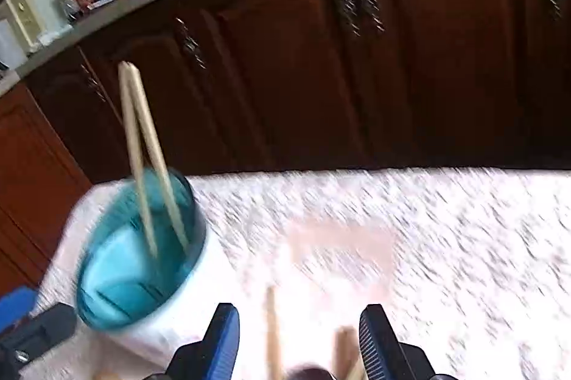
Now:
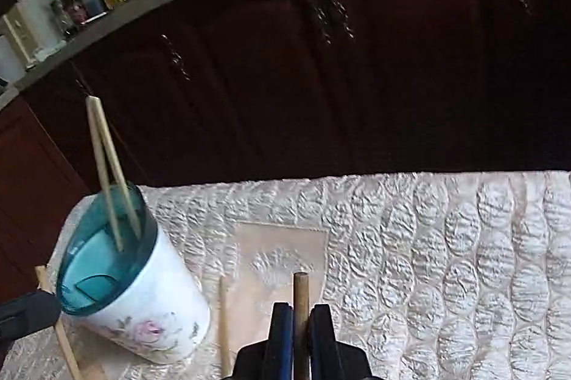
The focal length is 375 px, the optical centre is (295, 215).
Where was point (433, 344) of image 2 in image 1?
[513, 353]
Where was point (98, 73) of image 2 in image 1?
[105, 58]
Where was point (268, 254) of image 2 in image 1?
[323, 255]
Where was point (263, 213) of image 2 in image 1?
[319, 209]
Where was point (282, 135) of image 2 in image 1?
[299, 129]
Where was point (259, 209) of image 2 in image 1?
[314, 205]
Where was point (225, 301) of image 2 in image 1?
[274, 308]
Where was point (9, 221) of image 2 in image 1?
[6, 211]
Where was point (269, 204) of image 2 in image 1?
[327, 200]
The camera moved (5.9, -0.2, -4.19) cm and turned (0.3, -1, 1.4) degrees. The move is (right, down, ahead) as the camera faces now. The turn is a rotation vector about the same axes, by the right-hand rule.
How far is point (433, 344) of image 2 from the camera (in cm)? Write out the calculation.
Match in image 1: (513, 353)
Lens distortion: too large to triangulate
Depth: about 26.3 cm
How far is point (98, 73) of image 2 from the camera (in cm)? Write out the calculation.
Match in image 1: (105, 58)
Lens distortion: too large to triangulate
Depth: about 98.8 cm
